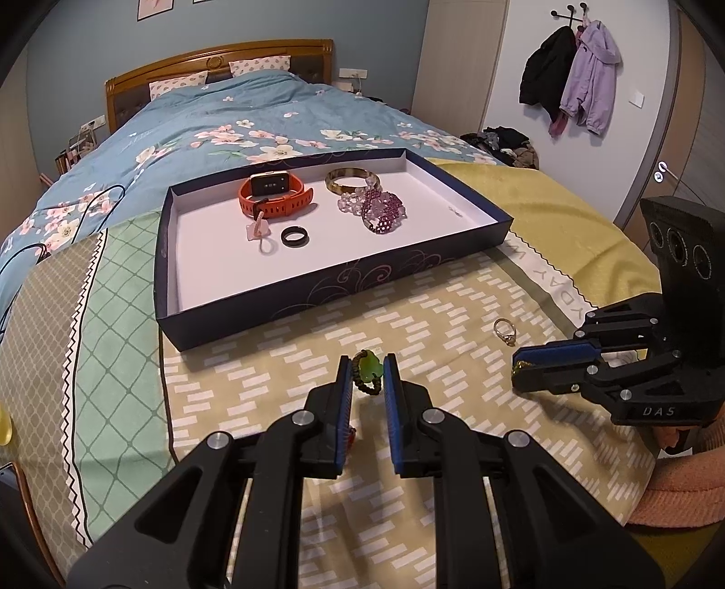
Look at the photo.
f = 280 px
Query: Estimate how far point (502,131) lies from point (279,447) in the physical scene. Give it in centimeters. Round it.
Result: Around 195 centimeters
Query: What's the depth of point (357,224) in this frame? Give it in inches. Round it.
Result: Around 10 inches
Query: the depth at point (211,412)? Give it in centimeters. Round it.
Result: Around 12 centimeters
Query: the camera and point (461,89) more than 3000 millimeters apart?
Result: No
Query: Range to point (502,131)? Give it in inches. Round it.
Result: Around 55 inches
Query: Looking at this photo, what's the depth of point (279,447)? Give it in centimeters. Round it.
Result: Around 7 centimeters
